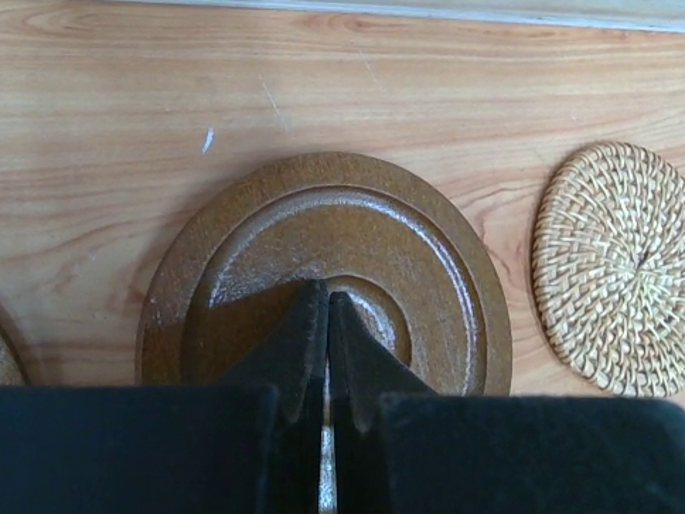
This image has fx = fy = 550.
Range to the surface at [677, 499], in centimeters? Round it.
3
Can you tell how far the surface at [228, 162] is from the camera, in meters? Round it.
0.15
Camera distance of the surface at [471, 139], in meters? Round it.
0.19
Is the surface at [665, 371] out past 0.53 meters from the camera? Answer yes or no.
no
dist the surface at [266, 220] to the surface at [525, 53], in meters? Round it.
0.12
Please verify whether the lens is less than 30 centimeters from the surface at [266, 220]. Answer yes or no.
yes
